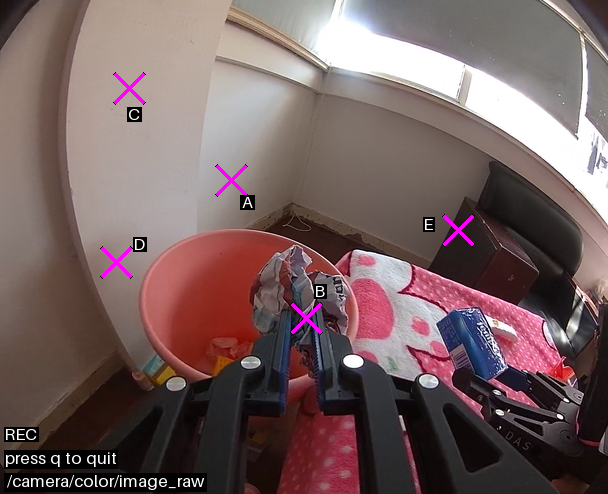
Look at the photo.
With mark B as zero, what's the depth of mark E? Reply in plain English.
Compared with mark B, mark E is farther from the lens by 903 mm.
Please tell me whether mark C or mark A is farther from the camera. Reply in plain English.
Of the pair mark C and mark A, the one farther out is mark A.
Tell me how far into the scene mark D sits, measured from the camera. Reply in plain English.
From the lens, mark D is about 337 mm away.
